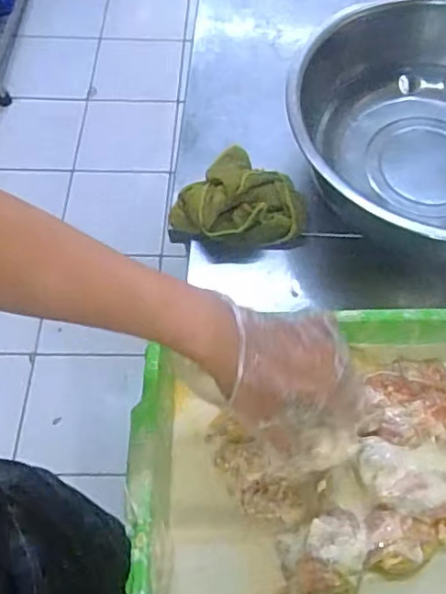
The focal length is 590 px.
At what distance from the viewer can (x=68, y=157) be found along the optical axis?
2072 mm

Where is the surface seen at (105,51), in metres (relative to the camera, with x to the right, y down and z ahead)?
(-0.409, -0.864, 2.079)

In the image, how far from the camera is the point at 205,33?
93.7 cm

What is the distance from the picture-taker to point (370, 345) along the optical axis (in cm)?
56.5

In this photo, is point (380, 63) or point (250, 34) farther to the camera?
point (250, 34)

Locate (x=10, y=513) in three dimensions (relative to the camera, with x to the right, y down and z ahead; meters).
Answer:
(-0.183, 0.187, 0.533)

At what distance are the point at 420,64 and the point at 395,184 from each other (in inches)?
6.94

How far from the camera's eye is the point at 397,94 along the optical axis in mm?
775

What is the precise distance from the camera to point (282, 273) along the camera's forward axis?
72.3 centimetres

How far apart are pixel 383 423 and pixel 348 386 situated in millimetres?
46

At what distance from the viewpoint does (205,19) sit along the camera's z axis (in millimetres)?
949

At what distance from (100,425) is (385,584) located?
1.100 meters

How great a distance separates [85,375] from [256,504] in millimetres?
1100

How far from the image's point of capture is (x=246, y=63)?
88.0 cm

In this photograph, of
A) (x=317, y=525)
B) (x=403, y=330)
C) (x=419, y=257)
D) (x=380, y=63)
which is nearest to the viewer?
(x=317, y=525)

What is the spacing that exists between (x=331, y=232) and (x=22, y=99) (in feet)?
5.342

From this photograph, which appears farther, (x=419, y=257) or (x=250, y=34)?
(x=250, y=34)

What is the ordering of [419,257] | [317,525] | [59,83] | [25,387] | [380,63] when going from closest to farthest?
[317,525] < [419,257] < [380,63] < [25,387] < [59,83]

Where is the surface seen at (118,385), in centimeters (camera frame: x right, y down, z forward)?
(-26.2, 22.3, 153.1)

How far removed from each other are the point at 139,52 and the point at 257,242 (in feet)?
5.229

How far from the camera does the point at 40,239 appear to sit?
0.397 meters

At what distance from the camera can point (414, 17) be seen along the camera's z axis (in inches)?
29.06

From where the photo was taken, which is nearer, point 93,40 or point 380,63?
point 380,63
